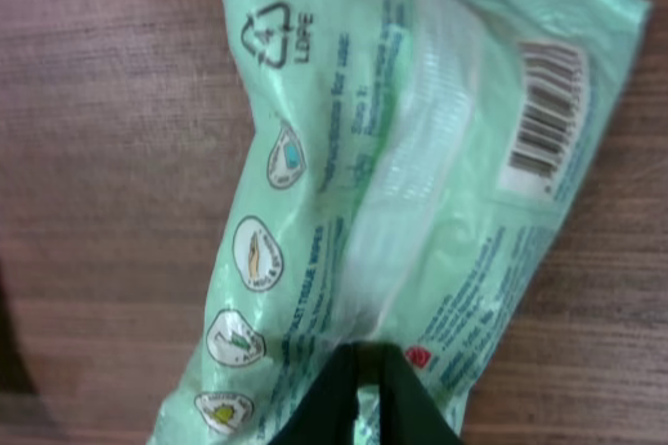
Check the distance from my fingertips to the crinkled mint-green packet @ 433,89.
62 millimetres.
